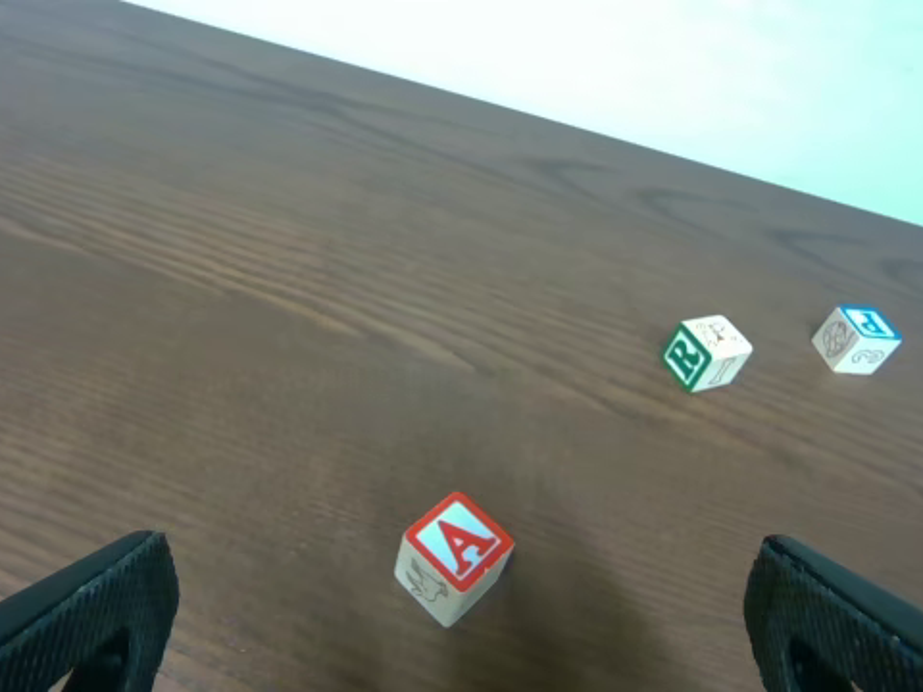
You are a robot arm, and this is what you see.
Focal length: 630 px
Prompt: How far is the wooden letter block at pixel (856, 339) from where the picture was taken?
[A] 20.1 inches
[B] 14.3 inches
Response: B

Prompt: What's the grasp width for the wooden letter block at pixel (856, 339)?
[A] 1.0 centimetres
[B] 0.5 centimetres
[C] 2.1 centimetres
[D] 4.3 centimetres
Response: D

